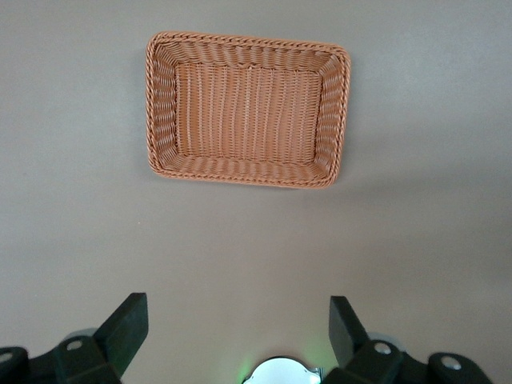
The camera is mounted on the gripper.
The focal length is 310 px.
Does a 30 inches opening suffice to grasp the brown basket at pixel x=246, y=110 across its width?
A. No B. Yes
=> B
